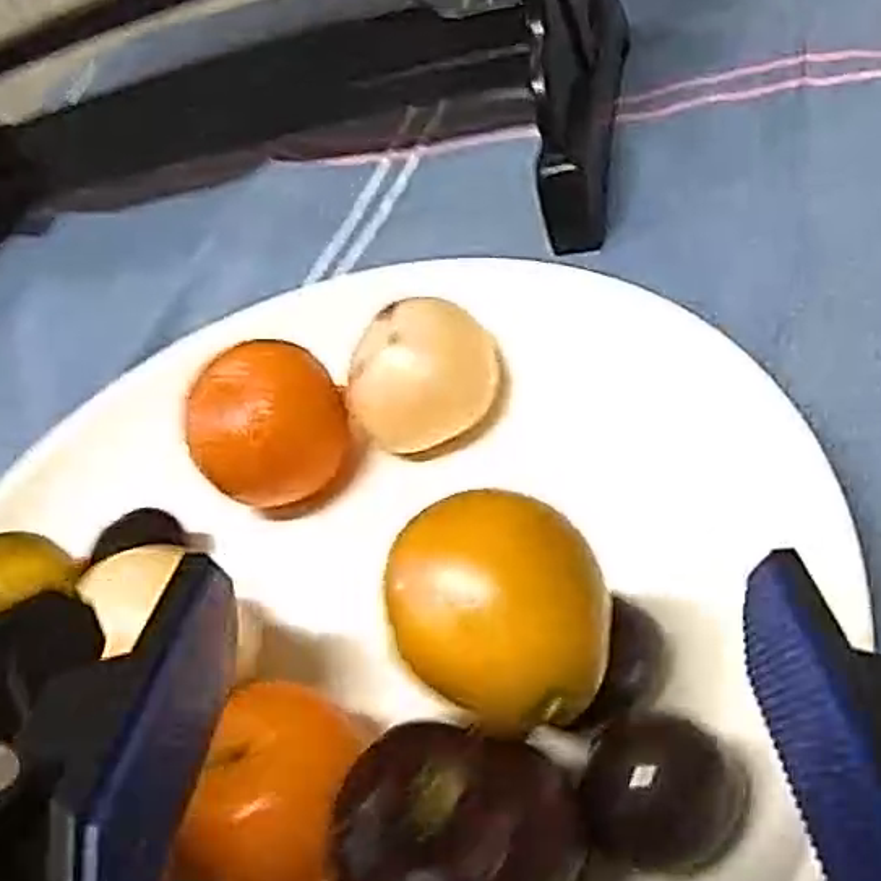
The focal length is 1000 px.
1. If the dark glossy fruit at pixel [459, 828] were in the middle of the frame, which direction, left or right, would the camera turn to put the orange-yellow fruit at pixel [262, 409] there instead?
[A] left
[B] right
[A] left
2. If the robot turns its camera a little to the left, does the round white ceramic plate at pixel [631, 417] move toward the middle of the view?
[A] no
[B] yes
[A] no
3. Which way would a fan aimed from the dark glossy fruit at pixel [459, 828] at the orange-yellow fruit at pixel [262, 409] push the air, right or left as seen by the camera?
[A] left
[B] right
[A] left
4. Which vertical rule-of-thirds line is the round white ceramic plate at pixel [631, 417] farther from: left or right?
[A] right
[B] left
[B] left
